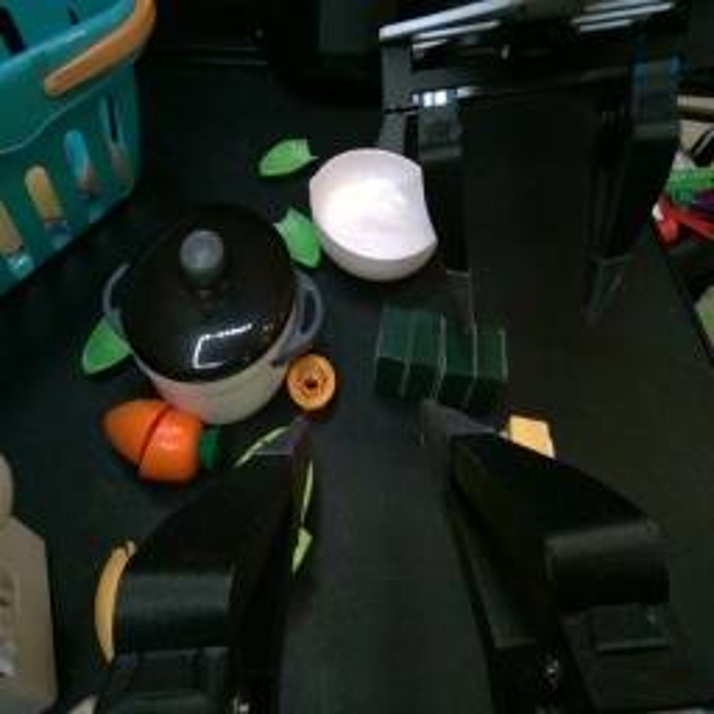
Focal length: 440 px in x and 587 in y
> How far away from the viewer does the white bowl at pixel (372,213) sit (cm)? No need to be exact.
~40 cm
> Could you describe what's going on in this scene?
Toy kitchen items and play food are scattered over a dark surface, including a lidded pot, an open bowl and a carrot. A basket holding more items stands in the upper left corner. Black gripper fingers reach in from the bottom, and another gripper hangs in from the upper right.
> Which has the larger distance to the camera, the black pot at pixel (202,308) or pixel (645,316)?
pixel (645,316)
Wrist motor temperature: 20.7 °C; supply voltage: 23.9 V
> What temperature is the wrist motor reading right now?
The wrist motor is reading 20.7 °C.
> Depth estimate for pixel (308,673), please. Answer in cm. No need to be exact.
~25 cm
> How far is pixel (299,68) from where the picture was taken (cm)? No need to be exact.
~49 cm
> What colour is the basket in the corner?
Teal with an orange handle
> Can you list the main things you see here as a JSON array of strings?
["toy pot with lid", "bowl", "toy carrot", "plastic basket", "leaf-shaped pieces", "dark green blocks", "toy banana", "small ring-shaped piece", "robot grippers"]
